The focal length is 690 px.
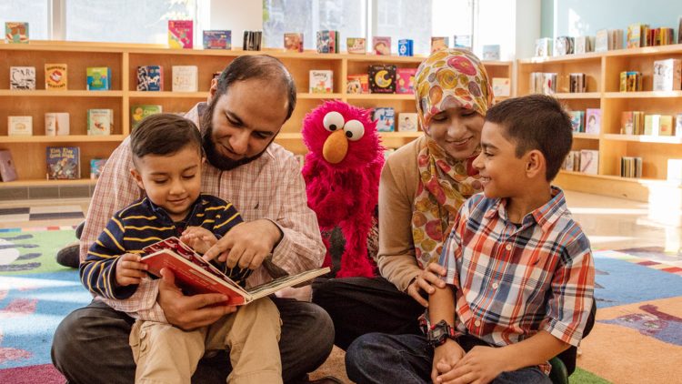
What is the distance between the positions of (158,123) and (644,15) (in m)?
5.56

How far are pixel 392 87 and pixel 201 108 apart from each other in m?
4.97

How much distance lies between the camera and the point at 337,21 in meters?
7.09

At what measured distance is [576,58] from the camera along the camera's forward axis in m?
6.45

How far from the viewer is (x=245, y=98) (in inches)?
62.1

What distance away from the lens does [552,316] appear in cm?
138

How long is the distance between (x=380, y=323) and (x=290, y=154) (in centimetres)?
51

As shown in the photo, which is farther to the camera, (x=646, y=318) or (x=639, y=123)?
(x=639, y=123)

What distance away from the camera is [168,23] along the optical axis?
580cm

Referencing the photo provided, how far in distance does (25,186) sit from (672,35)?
17.2 ft

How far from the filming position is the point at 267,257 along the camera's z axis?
162cm

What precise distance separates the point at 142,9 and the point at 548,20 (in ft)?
13.3

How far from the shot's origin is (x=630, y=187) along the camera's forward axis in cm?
581

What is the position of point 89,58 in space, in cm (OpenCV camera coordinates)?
(-207, -110, 567)

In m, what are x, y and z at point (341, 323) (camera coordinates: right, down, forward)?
(0.00, 0.36, 1.88)

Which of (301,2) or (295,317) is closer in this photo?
(295,317)

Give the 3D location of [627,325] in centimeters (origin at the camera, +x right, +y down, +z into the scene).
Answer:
(99, 46, 239)

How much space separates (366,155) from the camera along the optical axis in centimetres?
242

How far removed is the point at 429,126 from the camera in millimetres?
1816

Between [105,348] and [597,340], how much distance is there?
5.04 feet

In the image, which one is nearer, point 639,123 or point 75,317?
point 75,317

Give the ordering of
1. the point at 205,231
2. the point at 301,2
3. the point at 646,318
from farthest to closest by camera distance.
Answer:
the point at 301,2 → the point at 646,318 → the point at 205,231

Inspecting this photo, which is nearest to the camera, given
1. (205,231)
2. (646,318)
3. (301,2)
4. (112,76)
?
(205,231)
